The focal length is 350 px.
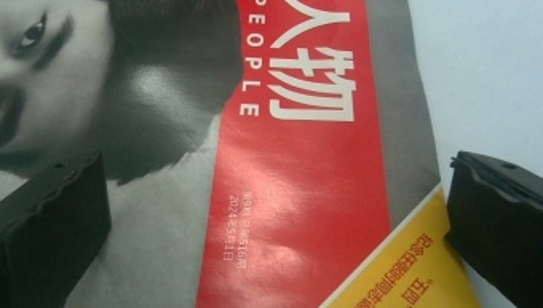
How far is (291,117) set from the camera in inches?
3.94

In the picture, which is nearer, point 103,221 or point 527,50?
point 103,221

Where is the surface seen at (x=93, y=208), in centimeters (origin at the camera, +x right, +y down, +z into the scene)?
(-4.0, 1.2, 7.5)

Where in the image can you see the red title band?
(307, 192)

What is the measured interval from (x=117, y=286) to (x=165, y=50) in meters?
0.072

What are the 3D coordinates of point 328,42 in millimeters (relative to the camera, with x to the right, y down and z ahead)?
(19, -37, 116)

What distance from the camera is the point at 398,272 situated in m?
0.083

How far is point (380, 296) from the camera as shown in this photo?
0.081 metres

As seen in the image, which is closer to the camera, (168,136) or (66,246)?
(66,246)

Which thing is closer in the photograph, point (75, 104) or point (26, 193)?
point (26, 193)

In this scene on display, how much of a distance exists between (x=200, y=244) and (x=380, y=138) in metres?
0.056

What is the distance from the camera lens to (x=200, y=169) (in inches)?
3.61

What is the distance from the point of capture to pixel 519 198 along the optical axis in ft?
0.225

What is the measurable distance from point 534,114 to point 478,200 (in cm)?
6.3

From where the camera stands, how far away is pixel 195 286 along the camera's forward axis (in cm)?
8.0

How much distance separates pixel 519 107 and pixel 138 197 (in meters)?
0.123

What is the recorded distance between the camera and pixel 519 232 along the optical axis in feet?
0.226

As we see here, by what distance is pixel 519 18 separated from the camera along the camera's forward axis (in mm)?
137
